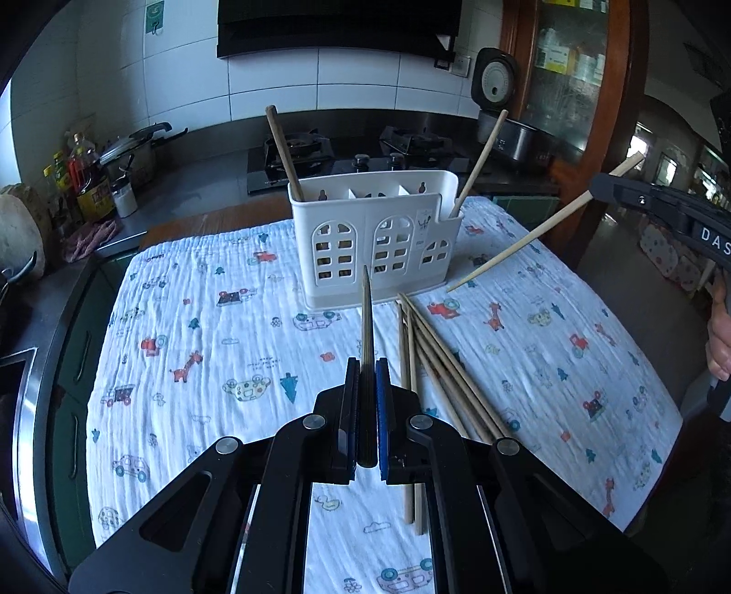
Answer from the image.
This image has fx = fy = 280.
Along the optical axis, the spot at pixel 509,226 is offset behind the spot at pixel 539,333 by 200 millimetres.
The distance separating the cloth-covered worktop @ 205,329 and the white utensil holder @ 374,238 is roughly 229 millimetres.
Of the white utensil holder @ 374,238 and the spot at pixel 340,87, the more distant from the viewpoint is the spot at pixel 340,87.
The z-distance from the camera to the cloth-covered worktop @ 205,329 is 301 millimetres.
